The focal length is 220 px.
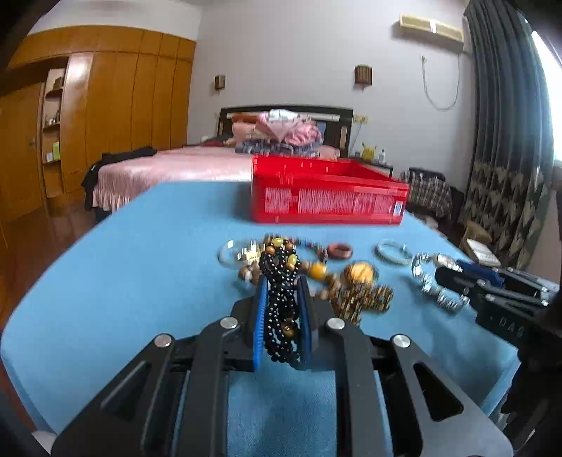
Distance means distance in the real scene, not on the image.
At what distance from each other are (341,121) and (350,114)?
0.455ft

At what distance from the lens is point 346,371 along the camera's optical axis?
0.050 metres

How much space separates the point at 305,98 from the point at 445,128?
1.714 m

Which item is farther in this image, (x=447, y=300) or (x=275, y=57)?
(x=275, y=57)

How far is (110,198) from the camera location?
1065 millimetres

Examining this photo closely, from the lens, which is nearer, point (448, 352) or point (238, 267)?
point (448, 352)

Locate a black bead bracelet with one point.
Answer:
(281, 316)

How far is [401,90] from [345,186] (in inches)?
96.69

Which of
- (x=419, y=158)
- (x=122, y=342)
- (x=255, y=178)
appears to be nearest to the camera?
(x=122, y=342)

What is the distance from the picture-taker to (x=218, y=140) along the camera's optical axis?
2492 millimetres

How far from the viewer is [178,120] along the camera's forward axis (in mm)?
3062

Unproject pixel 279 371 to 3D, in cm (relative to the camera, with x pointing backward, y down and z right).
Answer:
(-10.5, 8.0, -0.2)

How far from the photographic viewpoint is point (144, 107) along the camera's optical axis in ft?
7.771

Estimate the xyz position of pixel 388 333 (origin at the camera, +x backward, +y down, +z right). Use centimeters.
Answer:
(-13.0, 7.4, 7.7)

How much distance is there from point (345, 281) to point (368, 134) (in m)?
2.450

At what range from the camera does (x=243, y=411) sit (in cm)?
7.9

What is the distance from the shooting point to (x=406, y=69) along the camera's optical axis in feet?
5.296

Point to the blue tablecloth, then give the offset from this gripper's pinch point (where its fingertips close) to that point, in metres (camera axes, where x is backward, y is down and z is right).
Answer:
(141, 264), offset (-0.050, -0.002, -0.141)

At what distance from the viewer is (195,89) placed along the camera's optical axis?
115.60 inches
